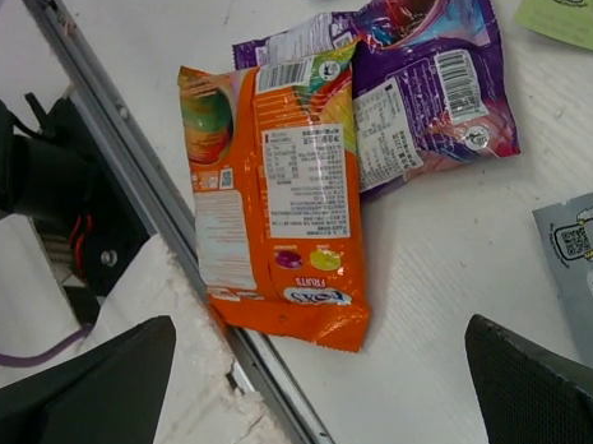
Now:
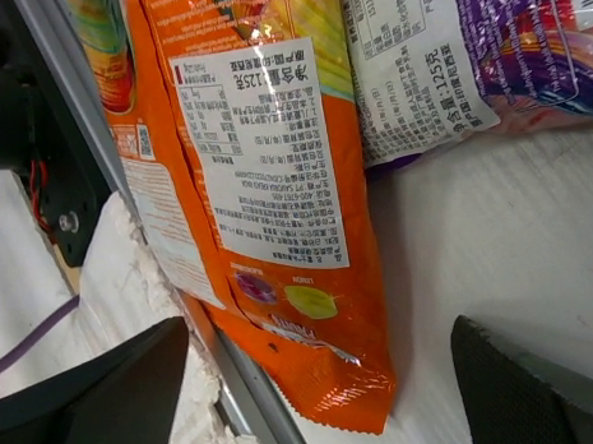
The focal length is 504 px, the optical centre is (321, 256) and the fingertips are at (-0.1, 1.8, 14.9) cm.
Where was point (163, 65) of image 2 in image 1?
[256, 134]
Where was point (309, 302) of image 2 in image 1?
[324, 260]
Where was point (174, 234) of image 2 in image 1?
[229, 238]
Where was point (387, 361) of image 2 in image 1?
[365, 300]
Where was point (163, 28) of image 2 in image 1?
[262, 116]
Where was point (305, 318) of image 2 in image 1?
[320, 272]
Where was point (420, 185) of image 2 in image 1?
[382, 208]
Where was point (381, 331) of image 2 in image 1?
[362, 281]
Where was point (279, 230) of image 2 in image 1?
[314, 217]
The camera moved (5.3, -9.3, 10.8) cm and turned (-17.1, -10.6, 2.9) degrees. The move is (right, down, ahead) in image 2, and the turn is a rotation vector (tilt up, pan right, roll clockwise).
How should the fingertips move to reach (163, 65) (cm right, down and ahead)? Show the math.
In image 1: (256, 134)
Lens distortion: small
Without the rotation = (256, 134) rotated by (17.1, 10.6, -2.9) degrees = (337, -40)
Shift in x = 337 − 163 = 174 px
Pixels from centre = 337 − 321 = 16 px
Depth = (focal length × move right − pixels from centre × move ahead) / shift = (504 × 5.3 − 16 × 10.8) / 174 = (2671.2 − 172.8) / 174 = 2498.4 / 174 = 14.4 cm
Right of the camera = (x − centre x) × depth / focal length = (163 − 321) × 14.4 / 504 = -4.5 cm
Down from the camera = (y − centre y) × depth / focal length = (65 − 256) × 14.4 / 504 = -5.5 cm
Offset = (right, down, depth) − fingertips = (-4.5, -5.5, 14.4) − (-0.1, 1.8, 14.9) = (-4.4, -7.3, -0.5) cm
Is that point where the fingertips would close? no
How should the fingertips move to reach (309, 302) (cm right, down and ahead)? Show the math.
In image 1: (324, 260)
Lens distortion: small
Without the rotation = (324, 260) rotated by (17.1, 10.6, -2.9) degrees = (418, 101)
Shift in y = 101 − 302 = -201 px
Pixels from centre = 101 − 256 = -155 px
Depth = (focal length × move down − pixels from centre × move ahead) / shift = (504 × (-9.3) − (-155) × 10.8) / (-201) = (-4687.2 − (-1674)) / (-201) = -3013.2 / (-201) = 15.0 cm
Right of the camera = (x − centre x) × depth / focal length = (309 − 321) × 15.0 / 504 = -0.4 cm
Down from the camera = (y − centre y) × depth / focal length = (302 − 256) × 15.0 / 504 = 1.4 cm
Offset = (right, down, depth) − fingertips = (-0.4, 1.4, 15.0) − (-0.1, 1.8, 14.9) = (-0.3, -0.4, 0.1) cm
Is that point where the fingertips would close? yes
